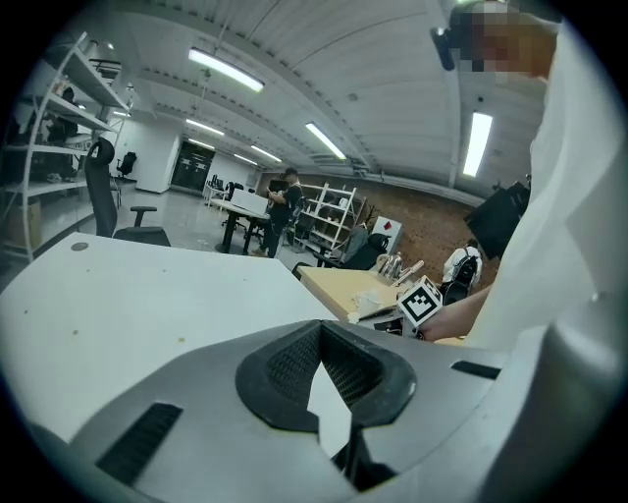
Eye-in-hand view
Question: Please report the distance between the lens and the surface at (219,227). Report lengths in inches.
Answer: 124.1 inches

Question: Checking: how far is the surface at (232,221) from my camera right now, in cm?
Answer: 200.0 centimetres

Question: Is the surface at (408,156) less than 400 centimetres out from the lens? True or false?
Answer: true

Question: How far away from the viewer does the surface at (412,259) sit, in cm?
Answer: 304.0 centimetres

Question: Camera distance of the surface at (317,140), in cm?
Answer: 338.4 centimetres

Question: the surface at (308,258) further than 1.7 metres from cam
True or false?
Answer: true

